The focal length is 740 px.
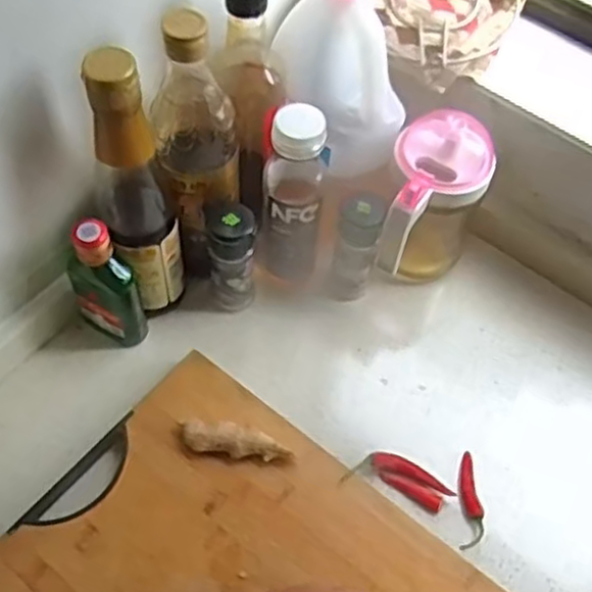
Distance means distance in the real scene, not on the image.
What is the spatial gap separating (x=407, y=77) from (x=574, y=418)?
0.331m

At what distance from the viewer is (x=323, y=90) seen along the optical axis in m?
0.601

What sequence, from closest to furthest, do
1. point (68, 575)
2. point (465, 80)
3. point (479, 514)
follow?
point (68, 575)
point (479, 514)
point (465, 80)

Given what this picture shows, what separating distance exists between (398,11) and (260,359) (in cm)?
32.7

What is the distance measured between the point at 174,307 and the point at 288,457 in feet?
0.590

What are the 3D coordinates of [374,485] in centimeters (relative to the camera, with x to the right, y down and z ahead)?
(6.1, 14.8, 57.0)

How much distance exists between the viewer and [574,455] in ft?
2.015

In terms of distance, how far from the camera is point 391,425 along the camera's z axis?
0.612 metres

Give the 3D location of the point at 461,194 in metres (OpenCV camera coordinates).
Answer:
(0.134, -0.082, 0.598)

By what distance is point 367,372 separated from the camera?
0.642 metres

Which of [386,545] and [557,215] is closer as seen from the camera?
[386,545]

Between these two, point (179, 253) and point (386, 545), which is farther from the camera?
point (179, 253)

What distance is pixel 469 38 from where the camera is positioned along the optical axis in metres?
0.644

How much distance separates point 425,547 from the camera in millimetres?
543

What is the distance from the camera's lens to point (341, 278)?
0.649 m

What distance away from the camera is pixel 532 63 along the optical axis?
650 millimetres

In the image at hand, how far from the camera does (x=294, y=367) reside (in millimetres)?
644

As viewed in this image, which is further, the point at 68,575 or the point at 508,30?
the point at 508,30

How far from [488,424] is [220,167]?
1.009 feet

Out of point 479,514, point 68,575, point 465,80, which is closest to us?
point 68,575

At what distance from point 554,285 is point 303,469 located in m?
0.310

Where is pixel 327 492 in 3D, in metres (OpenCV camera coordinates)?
(0.024, 0.150, 0.558)

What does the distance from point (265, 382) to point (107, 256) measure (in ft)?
0.570
